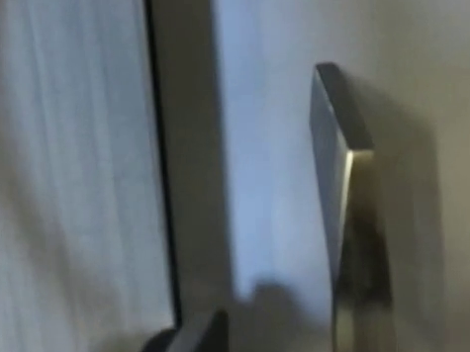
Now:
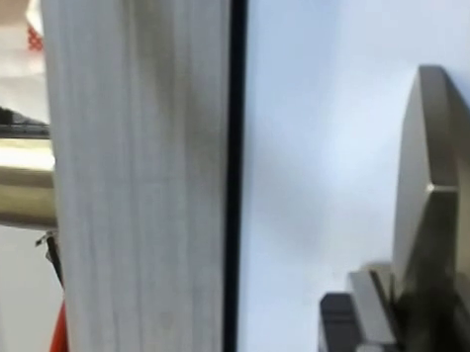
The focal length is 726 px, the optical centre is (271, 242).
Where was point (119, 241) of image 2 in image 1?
[49, 315]
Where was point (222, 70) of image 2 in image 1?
[146, 99]
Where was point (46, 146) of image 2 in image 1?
out of view
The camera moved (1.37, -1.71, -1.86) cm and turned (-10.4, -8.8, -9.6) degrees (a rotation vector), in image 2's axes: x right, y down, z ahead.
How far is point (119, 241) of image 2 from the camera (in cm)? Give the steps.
Match in image 1: (49, 315)
Lens distortion: small
Without the rotation = (49, 315) rotated by (10.4, 8.8, 9.6) degrees = (168, 155)
Parallax in y = 155 - 241 = -86 px
Pixels from centre = 155 - 242 = -87 px
Depth = (focal length · move down - pixels from centre · move ahead) / parallax = (726 · (-1.71) - (-87) · (-1.86)) / (-86) = (-1241.46 - 161.82) / (-86) = -1403.28 / (-86) = 16.3 cm
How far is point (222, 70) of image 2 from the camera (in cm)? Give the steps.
Match in image 1: (146, 99)
Lens distortion: small
Without the rotation = (146, 99) rotated by (10.4, 8.8, 9.6) degrees = (293, -52)
Parallax in y = -52 - 70 = -122 px
Pixels from centre = -52 - 242 = -294 px
Depth = (focal length · move down - pixels from centre · move ahead) / parallax = (726 · (-1.71) - (-294) · (-1.86)) / (-122) = (-1241.46 - 546.84) / (-122) = -1788.3 / (-122) = 14.7 cm
